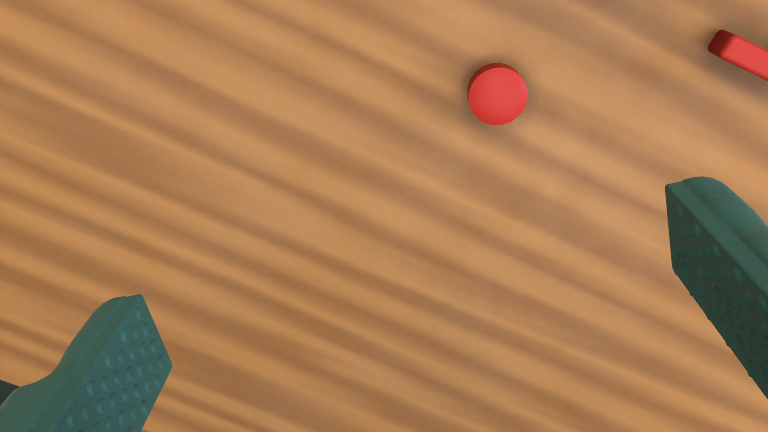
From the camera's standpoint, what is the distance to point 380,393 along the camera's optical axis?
333 millimetres

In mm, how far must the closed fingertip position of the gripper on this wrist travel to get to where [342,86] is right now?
138

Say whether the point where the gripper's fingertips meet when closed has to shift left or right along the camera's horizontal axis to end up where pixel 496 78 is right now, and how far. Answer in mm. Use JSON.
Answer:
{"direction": "right", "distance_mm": 37}

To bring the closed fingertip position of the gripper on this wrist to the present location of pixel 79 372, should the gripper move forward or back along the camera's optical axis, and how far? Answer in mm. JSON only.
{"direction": "back", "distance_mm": 23}

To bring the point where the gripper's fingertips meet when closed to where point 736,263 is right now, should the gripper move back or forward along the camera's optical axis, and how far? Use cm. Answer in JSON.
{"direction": "back", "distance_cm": 4.1}

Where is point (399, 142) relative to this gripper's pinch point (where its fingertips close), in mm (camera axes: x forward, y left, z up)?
(129, -2, 43)

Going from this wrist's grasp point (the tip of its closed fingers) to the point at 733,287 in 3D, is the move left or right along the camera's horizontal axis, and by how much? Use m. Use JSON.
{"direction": "right", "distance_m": 0.052}

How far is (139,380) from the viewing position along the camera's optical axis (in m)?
0.15

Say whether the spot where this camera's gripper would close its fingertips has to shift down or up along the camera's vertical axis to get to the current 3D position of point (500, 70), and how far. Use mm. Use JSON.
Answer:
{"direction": "up", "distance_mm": 67}

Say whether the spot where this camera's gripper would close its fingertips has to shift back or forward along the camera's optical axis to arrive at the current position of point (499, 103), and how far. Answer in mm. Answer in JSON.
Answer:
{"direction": "forward", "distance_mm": 111}

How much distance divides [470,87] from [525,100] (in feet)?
0.07

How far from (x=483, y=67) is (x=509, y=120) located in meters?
0.02

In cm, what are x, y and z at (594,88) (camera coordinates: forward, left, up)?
(27.0, -8.0, 4.8)

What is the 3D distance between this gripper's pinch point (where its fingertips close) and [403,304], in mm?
162

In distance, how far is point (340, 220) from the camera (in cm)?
29.6

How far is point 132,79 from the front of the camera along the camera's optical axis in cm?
27.4

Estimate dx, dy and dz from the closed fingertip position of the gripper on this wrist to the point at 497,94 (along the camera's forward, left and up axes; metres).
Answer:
(0.110, -0.038, 0.059)

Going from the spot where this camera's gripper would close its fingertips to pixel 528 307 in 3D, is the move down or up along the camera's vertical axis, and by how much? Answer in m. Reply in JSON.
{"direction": "down", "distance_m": 0.026}

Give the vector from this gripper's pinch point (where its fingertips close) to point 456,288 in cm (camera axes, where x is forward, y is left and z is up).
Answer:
(15.6, -2.8, -1.8)

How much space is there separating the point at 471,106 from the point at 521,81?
20 millimetres
